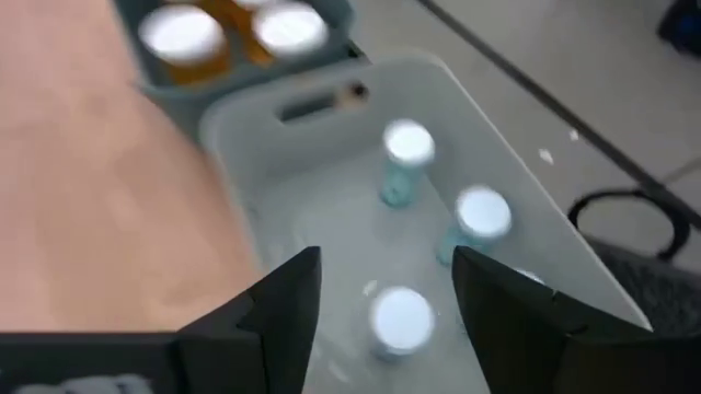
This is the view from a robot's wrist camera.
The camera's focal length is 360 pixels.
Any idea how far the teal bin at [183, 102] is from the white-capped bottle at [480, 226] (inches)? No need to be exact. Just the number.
7

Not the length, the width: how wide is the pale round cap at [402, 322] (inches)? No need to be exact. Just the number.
1

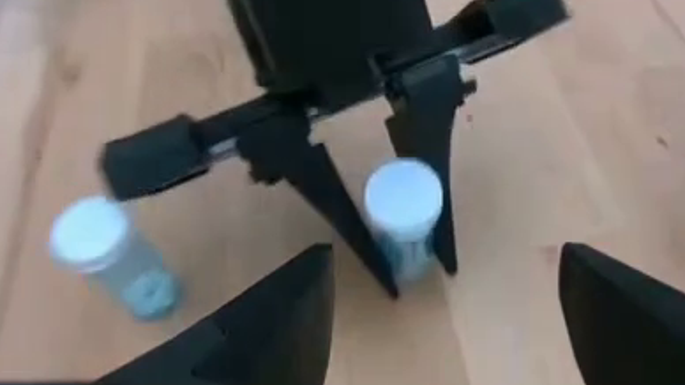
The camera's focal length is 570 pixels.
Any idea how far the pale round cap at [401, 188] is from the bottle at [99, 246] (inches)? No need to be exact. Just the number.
4

